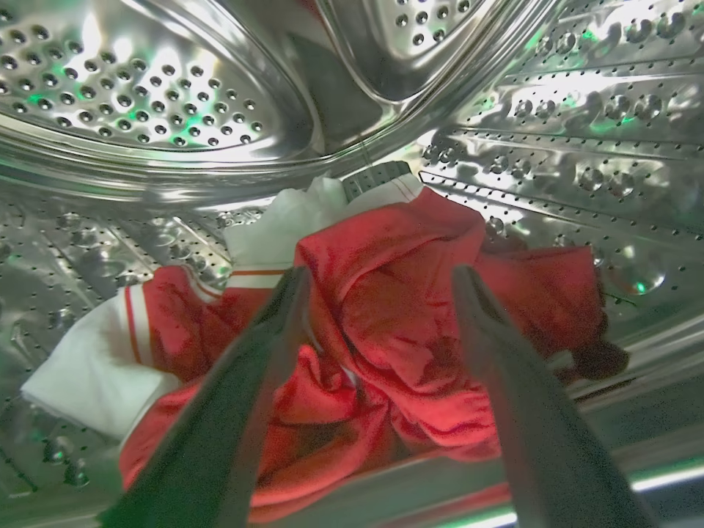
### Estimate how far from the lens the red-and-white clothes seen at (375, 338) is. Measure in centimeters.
Approximately 15.3 cm.

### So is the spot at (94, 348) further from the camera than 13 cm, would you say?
Yes.

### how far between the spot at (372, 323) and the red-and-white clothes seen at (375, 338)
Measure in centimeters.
Approximately 0.7 cm.

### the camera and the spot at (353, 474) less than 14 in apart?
Yes.

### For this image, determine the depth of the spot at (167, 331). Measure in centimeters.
Approximately 19.6 cm.

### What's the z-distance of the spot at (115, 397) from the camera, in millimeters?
Approximately 169 mm.

